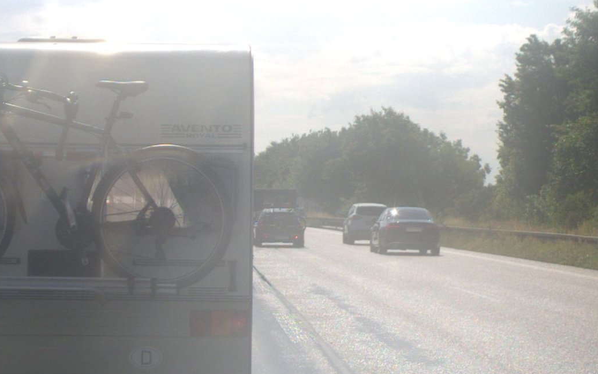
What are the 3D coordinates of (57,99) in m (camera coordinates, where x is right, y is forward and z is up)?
(-1.20, 9.83, 0.43)

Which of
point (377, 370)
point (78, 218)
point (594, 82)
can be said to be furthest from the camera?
point (594, 82)

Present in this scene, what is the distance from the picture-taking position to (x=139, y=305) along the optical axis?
992 cm

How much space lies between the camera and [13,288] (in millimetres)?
9674

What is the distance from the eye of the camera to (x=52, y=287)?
9.56 meters

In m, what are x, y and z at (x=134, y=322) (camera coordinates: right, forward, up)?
(-0.83, 9.95, -0.68)

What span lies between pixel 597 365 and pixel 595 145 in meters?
54.5

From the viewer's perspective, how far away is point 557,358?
779 inches

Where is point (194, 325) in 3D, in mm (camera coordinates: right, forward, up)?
(-528, 9948, -693)

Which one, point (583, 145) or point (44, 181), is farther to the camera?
point (583, 145)

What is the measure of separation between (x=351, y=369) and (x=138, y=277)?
8.64 metres

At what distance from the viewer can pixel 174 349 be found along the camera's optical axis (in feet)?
32.7

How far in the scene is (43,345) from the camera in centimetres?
993

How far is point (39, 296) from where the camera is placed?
375 inches

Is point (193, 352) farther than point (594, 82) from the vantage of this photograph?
No

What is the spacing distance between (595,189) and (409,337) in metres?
50.6

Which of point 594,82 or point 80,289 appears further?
point 594,82

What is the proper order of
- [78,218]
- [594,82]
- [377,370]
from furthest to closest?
[594,82] → [377,370] → [78,218]

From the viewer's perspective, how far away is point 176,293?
31.7 ft

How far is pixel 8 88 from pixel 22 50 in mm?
654

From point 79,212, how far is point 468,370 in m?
9.06

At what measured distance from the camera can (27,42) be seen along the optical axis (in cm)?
1090

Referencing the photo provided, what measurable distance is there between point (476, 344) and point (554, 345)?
85 centimetres
